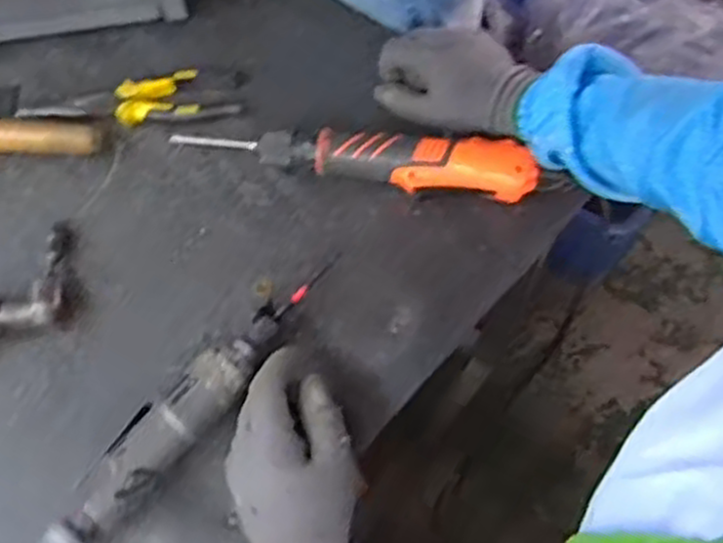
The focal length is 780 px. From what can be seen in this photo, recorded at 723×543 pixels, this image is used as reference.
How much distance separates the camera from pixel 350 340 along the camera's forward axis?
0.60 m

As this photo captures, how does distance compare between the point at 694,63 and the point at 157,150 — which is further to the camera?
the point at 694,63

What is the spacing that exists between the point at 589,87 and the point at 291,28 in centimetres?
28.6

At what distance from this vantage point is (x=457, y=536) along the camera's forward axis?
48.14 inches

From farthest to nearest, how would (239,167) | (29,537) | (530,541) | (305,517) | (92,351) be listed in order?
(530,541), (239,167), (92,351), (29,537), (305,517)

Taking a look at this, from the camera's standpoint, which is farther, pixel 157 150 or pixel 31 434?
pixel 157 150

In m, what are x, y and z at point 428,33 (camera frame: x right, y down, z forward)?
(0.059, -0.210, 0.685)

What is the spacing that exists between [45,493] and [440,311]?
318 mm

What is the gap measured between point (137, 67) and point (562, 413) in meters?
0.96

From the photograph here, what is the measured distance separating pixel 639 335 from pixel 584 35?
0.53 metres

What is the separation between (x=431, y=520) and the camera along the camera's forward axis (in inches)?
48.07

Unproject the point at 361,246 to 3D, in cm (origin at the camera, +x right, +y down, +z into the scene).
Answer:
(0.0, -2.0, 62.6)

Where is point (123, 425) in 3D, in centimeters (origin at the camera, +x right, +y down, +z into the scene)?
(-17.5, 11.3, 57.3)

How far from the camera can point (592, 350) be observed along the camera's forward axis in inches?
55.89

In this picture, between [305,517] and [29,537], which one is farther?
[29,537]

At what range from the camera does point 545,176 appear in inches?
25.33

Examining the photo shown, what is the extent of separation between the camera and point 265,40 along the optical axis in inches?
28.06

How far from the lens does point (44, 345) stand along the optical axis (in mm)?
604

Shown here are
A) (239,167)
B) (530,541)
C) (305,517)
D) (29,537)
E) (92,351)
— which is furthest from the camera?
(530,541)

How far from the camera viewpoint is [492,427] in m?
1.22

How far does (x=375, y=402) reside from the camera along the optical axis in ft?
1.92

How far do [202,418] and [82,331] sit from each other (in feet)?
0.44

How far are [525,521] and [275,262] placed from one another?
777 mm
